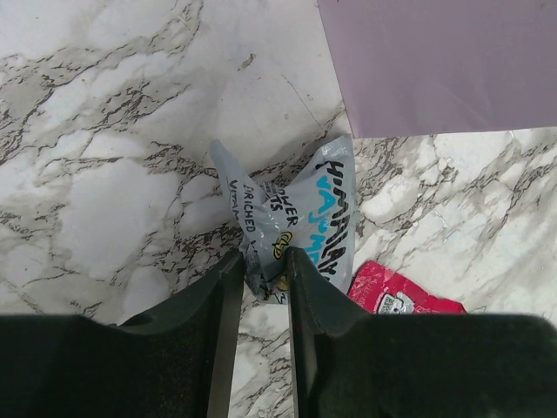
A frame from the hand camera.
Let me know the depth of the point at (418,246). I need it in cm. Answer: 21.0 cm or so.
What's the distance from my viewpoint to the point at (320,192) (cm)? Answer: Roughly 14.7 cm from the viewpoint.
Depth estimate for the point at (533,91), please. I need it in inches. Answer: Its depth is about 3.6 in.
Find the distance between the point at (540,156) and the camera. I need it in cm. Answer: Close to 23.1 cm.
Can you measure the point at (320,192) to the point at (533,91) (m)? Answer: Somewhere around 0.080 m.
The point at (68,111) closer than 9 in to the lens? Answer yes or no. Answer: Yes
